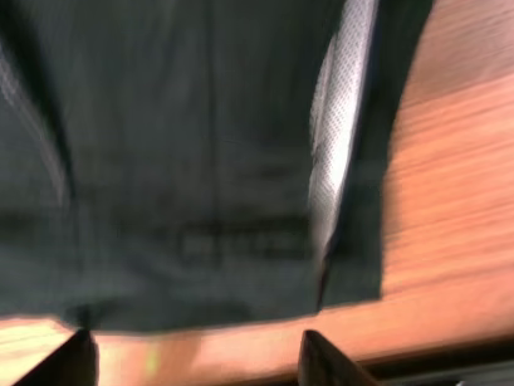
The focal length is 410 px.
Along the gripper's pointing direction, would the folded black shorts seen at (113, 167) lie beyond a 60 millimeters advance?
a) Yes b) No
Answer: a) Yes
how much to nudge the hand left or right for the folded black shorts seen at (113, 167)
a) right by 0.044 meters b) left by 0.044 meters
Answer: b) left by 0.044 meters
